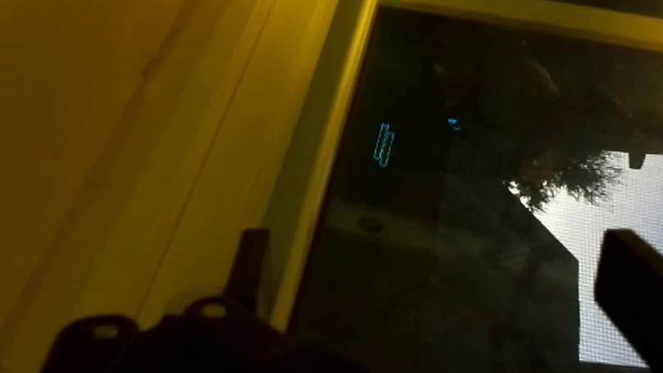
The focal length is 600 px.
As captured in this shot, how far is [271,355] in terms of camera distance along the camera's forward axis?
9.4cm

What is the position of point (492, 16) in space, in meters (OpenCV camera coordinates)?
(0.070, -0.074, 0.264)

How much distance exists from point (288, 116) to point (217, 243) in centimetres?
5.5

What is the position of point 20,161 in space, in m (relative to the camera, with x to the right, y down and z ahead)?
(-0.067, -0.006, 0.129)

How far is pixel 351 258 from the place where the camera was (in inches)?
9.49

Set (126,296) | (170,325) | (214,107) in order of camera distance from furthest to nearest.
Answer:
(214,107), (126,296), (170,325)

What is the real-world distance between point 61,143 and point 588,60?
0.214 m

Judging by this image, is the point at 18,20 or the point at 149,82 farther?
the point at 149,82

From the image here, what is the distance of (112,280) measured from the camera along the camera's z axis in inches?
5.80

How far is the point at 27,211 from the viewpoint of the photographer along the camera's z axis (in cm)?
13.2

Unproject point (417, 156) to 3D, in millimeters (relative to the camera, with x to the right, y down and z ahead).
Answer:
(36, -13, 256)

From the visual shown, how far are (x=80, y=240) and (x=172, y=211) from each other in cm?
2.5

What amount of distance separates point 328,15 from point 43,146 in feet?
0.431

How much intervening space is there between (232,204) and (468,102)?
0.127 m

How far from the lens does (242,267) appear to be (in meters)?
0.133

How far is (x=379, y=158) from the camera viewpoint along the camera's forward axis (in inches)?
10.00

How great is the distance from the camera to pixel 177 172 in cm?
16.9

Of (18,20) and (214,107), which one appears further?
(214,107)

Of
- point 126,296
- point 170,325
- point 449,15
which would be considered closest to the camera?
point 170,325

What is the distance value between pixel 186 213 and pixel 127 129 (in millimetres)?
29

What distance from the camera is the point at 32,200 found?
0.134 meters

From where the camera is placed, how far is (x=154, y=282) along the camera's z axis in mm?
156

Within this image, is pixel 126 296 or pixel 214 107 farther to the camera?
pixel 214 107
